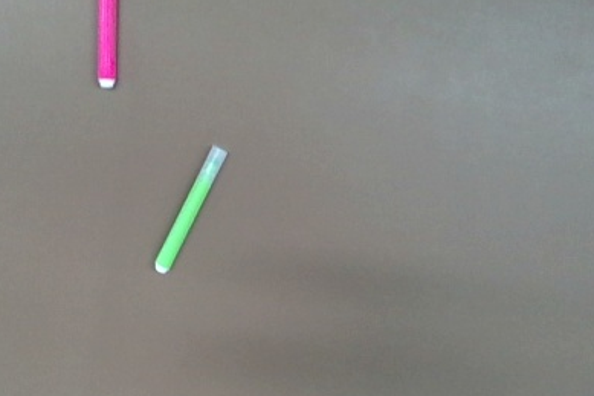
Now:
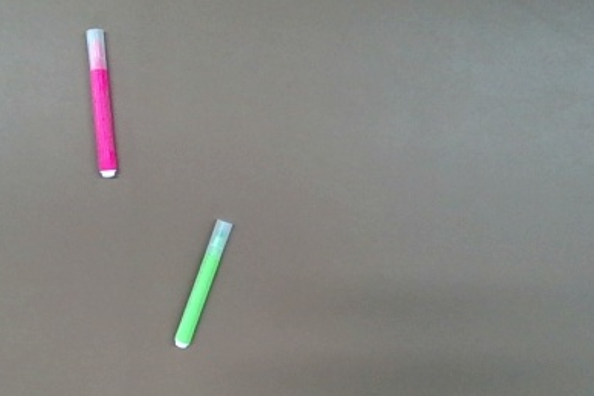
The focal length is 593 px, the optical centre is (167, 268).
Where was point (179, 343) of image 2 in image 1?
[159, 267]
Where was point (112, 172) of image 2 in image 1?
[110, 82]
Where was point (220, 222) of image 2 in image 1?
[215, 149]
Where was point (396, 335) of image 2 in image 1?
[372, 283]
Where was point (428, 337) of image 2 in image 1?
[402, 287]
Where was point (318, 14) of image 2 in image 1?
out of view
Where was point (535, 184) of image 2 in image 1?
[528, 148]
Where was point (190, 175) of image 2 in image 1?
[190, 95]
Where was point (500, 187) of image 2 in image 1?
[494, 147]
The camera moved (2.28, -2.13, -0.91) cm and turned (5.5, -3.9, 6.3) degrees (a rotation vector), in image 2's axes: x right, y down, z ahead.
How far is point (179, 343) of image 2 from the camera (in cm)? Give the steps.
Same point in image 1: (159, 267)
Lens distortion: small
With the camera's turn undone = (159, 267) rotated by (-5.5, 3.9, -6.3) degrees = (202, 323)
Parallax in x = 202 - 179 = 23 px
Pixels from centre = 202 - 167 = 35 px
Depth = (focal length * move right - pixels from centre * move ahead) / parallax = (593 * 2.28 - 35 * (-0.91)) / 23 = (1352.04 - (-31.85)) / 23 = 1383.89 / 23 = 60.2 cm
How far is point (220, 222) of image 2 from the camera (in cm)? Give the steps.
Same point in image 1: (215, 149)
Lens distortion: small
With the camera's turn undone = (215, 149) rotated by (-5.5, 3.9, -6.3) degrees = (245, 200)
Parallax in x = 245 - 220 = 25 px
Pixels from centre = 245 - 167 = 78 px
Depth = (focal length * move right - pixels from centre * move ahead) / parallax = (593 * 2.28 - 78 * (-0.91)) / 25 = (1352.04 - (-70.98)) / 25 = 1423.02 / 25 = 56.9 cm
